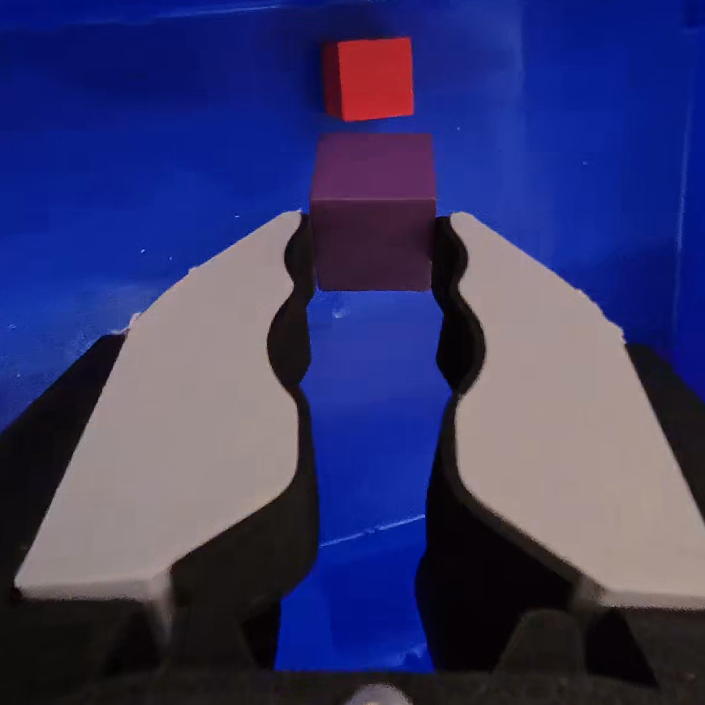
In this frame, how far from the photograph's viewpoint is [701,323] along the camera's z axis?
241mm

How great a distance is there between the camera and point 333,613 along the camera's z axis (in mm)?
228

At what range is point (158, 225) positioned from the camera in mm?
188

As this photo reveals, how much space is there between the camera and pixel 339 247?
5.17 inches

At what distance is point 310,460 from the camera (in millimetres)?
78
